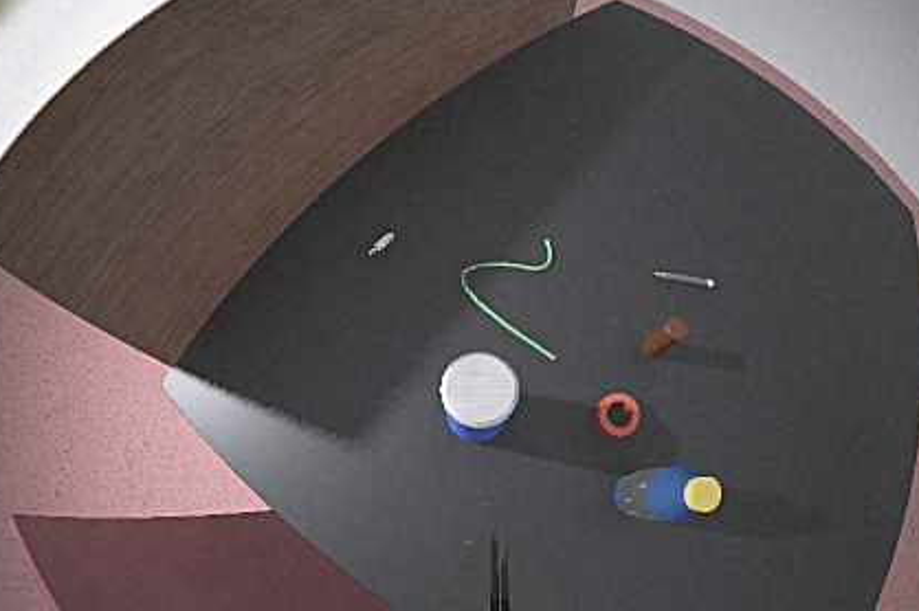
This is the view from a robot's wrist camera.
**Quick one: fingertip distance to the roll of tape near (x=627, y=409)?**
approx. 369 mm

**What's the along-axis gap between the gripper tips and the can near (x=480, y=394)?**
approx. 214 mm

**You're trying to reach point (x=627, y=537). Move left or right?**
right

**Would the cylinder near (x=665, y=337) remain out ahead of the end effector after it moves 200 mm forward?**
yep

**What is the depth value of the bottle?**
approx. 321 mm

**how far is point (x=649, y=418) away from the gripper tips**
approx. 391 mm

**In gripper terms, how much left/right and up/down until the tool tip points at the cylinder near (x=665, y=337)?**
192 mm to the right, 11 mm up

